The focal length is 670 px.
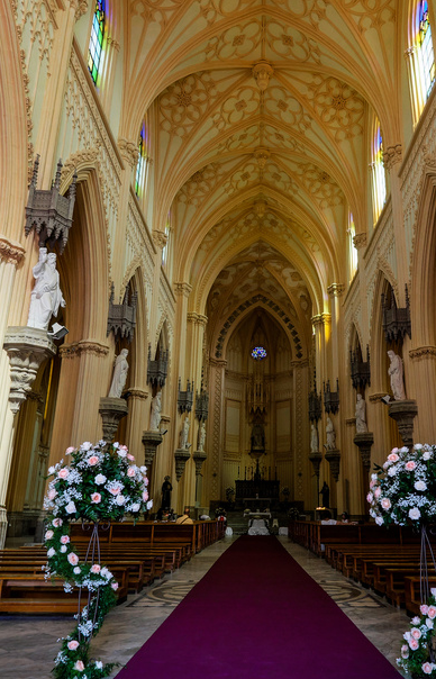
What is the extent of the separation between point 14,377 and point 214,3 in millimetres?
14719

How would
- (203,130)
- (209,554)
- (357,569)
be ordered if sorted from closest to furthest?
(357,569), (209,554), (203,130)

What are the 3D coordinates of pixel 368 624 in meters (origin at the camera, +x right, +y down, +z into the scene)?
(1.52, 2.84, 6.97)

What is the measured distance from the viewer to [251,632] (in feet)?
21.8

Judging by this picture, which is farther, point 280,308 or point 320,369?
point 280,308

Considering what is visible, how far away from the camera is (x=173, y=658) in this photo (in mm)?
5512

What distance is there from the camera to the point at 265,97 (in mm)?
24916

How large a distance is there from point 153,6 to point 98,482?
58.1ft

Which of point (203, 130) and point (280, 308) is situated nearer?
point (203, 130)

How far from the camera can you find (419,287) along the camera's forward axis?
642 inches

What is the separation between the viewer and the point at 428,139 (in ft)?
50.5

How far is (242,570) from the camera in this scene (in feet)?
42.0

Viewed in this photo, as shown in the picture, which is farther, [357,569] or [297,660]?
[357,569]

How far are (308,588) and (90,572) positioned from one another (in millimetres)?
5583

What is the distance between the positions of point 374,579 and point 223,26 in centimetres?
1757

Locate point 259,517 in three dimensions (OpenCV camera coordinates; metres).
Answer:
(1.96, 8.20, 32.00)

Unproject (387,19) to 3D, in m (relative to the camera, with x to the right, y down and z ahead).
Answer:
(5.04, -9.55, 18.80)

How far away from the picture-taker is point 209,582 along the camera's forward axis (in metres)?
10.8

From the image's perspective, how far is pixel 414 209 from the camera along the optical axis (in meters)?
16.6

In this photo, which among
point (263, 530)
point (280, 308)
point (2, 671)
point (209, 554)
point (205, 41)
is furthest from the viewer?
point (280, 308)

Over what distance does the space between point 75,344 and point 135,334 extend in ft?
17.3

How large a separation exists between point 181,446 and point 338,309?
886 centimetres

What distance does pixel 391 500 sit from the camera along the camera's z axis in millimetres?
5453
